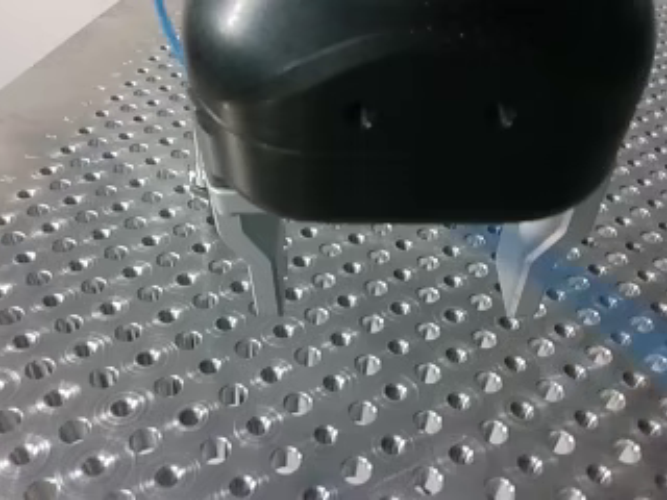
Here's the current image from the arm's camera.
Give the depth of the surface at (634, 340) relative to the camera. 0.226 metres
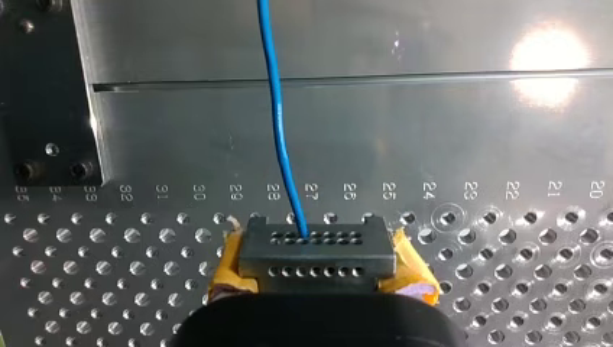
Give the depth of the surface at (86, 327) relative to the camera. 0.264 metres
